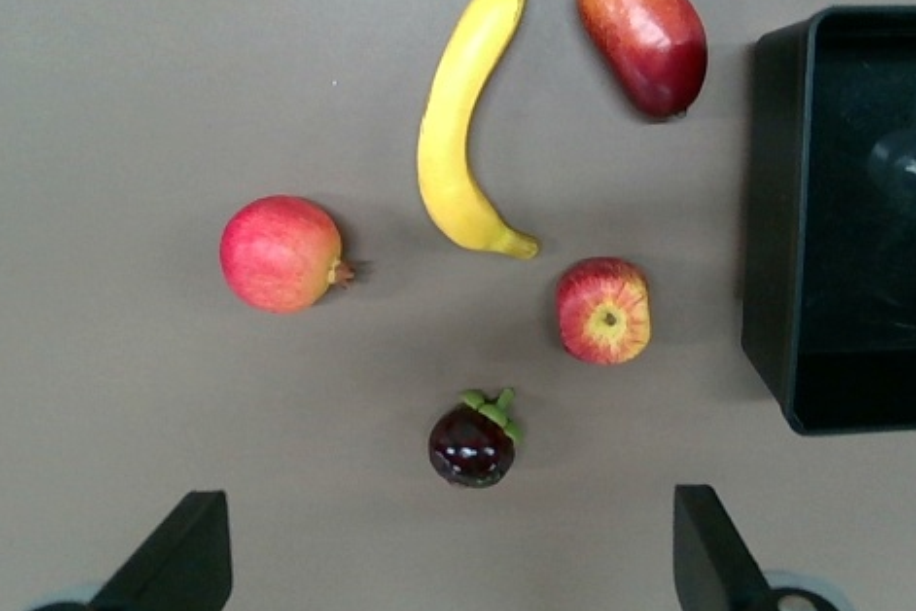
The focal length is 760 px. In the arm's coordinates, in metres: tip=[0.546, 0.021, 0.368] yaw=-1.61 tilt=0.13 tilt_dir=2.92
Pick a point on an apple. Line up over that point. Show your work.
Apple: pixel (603, 310)
Going straight down, the gripper lands at: (501, 192)
Offset right in the picture ≈ 0.067 m
Offset up in the picture ≈ -0.067 m
Picture right, in the arm's axes = (cos(yaw), sin(yaw)) = (cos(-1.61), sin(-1.61)) = (-0.039, -0.999)
Picture up, in the arm's axes = (-sin(yaw), cos(yaw)) = (0.999, -0.039)
Move = offset right × picture right + offset up × picture up = 0.067 × (-0.039, -0.999) + (-0.067) × (0.999, -0.039) = (-0.070, -0.064) m
Target = tip + move = (0.546, 0.021) + (-0.070, -0.064) = (0.476, -0.043) m
Distance to move = √((-0.070)² + (-0.064)²) = 0.095 m
Lined up before the move (within 0.02 m)? 0.095 ≥ 0.02, so no
